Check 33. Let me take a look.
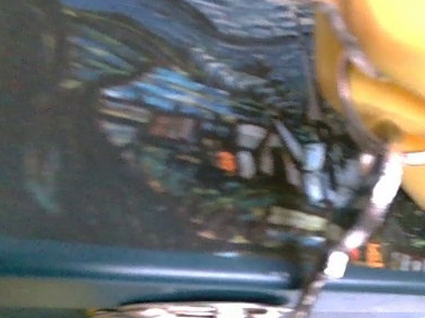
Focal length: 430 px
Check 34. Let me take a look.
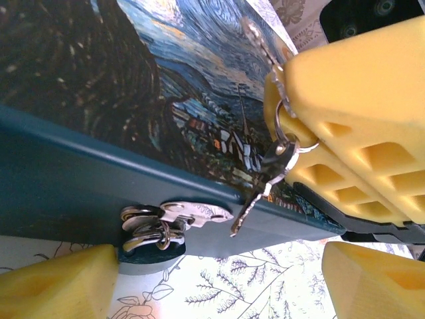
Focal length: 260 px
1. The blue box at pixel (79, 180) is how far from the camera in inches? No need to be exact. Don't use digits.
Two inches.
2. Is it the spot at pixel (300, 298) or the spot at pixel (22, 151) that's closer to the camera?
The spot at pixel (22, 151).
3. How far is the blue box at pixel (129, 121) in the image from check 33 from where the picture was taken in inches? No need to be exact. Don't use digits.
Two inches.
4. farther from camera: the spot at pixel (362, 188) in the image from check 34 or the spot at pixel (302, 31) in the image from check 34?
The spot at pixel (302, 31) in the image from check 34.
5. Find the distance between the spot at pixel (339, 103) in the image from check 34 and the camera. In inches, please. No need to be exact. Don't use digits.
Two inches.
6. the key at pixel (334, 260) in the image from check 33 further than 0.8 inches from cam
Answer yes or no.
Yes.
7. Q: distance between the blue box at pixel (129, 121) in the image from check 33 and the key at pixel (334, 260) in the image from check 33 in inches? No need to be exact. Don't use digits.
One inch.
